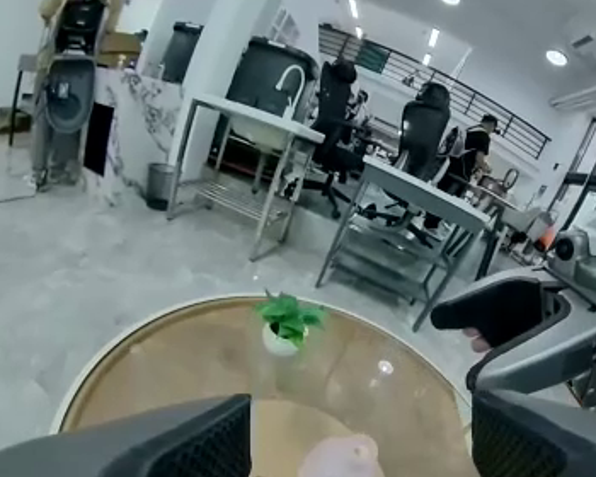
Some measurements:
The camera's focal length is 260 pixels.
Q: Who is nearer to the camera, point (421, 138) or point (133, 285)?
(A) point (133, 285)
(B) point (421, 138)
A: (A) point (133, 285)
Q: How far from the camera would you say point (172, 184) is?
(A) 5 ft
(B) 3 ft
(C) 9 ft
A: (A) 5 ft
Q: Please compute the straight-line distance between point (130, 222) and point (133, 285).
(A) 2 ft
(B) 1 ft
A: (A) 2 ft
